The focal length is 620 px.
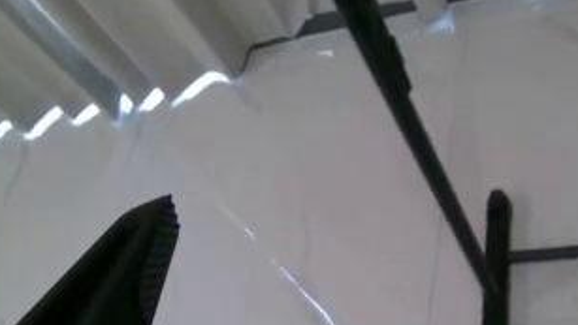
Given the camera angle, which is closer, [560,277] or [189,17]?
[560,277]

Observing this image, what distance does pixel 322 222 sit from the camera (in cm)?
117.4

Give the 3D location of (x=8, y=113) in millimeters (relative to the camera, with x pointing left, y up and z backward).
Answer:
(855, 143, -2015)

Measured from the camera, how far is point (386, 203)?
1.13m

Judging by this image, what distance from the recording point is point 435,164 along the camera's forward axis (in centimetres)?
67.4

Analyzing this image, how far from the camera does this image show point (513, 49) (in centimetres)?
124.0

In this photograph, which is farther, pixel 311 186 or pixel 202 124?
pixel 202 124

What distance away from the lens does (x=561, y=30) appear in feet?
3.96

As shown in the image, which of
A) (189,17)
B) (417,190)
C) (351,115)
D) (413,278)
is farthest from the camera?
(189,17)

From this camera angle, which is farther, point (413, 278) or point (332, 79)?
point (332, 79)

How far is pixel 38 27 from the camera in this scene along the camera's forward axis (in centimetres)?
171.5

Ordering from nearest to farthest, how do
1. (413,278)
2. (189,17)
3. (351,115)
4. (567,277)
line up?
(567,277) < (413,278) < (351,115) < (189,17)

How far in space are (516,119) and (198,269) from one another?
0.69 metres

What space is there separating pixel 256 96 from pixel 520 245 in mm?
817

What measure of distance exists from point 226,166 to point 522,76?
0.67 metres

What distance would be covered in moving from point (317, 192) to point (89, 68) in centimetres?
88.3

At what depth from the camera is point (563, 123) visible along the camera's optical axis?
3.469 ft

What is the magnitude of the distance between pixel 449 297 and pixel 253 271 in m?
0.40

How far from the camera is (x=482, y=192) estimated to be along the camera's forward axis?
104.3 centimetres

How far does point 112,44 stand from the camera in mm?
1700

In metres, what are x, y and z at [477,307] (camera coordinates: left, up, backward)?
(-0.291, -0.223, -0.898)

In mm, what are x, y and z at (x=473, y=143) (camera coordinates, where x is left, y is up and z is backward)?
(-349, 35, -1128)

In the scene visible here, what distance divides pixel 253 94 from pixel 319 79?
0.604 ft
